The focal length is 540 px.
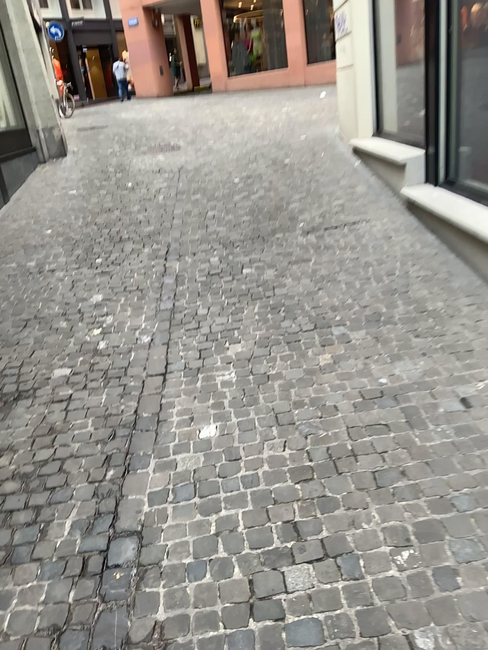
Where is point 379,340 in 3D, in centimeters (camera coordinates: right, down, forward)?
(81, 13, 321)

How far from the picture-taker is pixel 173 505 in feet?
7.31

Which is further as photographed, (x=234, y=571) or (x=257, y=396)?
(x=257, y=396)

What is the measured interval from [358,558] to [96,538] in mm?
1019

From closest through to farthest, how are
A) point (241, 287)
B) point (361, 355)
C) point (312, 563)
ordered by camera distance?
point (312, 563)
point (361, 355)
point (241, 287)

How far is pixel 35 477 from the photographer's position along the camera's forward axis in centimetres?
249

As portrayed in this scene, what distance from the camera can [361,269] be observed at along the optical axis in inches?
164

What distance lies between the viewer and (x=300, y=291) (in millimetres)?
4027

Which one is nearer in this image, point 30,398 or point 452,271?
point 30,398

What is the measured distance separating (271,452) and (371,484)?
1.54 ft

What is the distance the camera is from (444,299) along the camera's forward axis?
3459mm

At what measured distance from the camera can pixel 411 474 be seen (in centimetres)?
218

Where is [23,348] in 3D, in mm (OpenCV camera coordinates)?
(-1538, 210, 3771)

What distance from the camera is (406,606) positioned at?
65.0 inches

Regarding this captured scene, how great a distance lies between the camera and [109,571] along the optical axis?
6.47 ft

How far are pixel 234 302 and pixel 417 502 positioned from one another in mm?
2228

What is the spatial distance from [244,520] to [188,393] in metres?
1.00

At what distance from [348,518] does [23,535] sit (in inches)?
51.1

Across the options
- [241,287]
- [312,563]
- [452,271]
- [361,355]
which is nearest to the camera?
[312,563]

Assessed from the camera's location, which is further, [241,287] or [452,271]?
[241,287]

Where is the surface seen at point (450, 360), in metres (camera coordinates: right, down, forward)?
(1.10, 0.23, 2.87)

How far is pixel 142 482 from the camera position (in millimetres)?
2385

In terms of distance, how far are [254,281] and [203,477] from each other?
220cm
